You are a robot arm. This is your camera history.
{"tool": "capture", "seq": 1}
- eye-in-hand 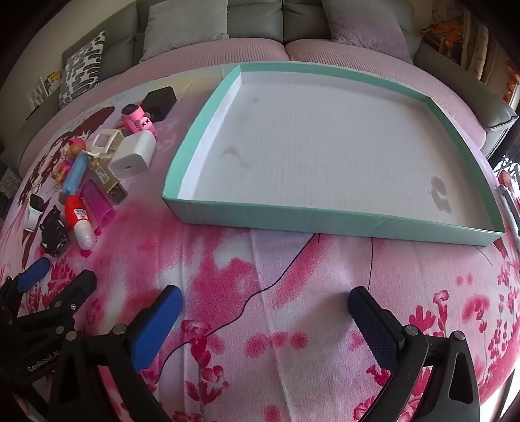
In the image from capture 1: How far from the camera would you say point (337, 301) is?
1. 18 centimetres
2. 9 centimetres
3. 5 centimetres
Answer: 2. 9 centimetres
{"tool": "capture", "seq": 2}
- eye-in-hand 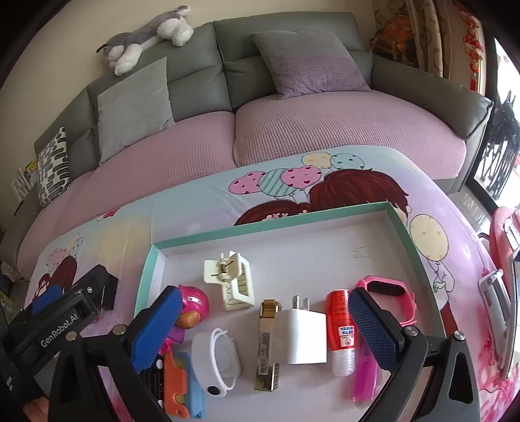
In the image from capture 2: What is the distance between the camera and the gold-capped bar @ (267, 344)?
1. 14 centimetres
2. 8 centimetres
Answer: 1. 14 centimetres
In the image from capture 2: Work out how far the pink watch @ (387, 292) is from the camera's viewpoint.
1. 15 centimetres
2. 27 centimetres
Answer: 1. 15 centimetres
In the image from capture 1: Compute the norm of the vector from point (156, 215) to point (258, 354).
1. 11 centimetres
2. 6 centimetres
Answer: 1. 11 centimetres
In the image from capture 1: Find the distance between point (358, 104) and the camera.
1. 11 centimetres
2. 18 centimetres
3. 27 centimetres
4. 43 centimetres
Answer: 2. 18 centimetres
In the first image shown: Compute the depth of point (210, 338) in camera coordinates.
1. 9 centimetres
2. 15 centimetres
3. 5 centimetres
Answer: 1. 9 centimetres
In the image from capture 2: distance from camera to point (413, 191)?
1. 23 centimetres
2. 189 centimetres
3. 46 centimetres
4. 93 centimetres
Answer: 1. 23 centimetres
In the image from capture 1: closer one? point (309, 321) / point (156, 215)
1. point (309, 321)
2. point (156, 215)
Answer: 1. point (309, 321)
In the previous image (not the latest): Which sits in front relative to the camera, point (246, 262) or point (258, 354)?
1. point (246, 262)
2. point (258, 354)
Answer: 2. point (258, 354)
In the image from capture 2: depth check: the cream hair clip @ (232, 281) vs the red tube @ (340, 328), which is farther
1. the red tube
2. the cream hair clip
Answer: 2. the cream hair clip
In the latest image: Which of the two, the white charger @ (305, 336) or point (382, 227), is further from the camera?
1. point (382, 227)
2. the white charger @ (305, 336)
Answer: 1. point (382, 227)
